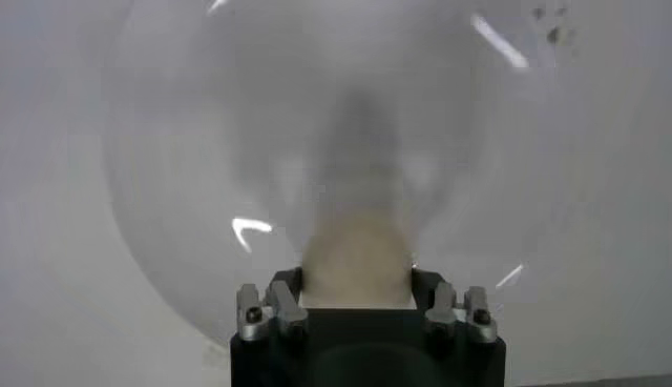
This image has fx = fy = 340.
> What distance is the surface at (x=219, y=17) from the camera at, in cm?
Maybe 22 centimetres.
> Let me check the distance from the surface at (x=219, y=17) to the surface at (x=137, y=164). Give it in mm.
roughly 109 millimetres
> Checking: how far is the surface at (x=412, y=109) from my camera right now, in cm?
Approximately 24 centimetres.
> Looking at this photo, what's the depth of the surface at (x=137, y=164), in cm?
Depth: 22 centimetres.
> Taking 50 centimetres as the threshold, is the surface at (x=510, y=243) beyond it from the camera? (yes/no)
No
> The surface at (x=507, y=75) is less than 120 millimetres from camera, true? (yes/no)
No
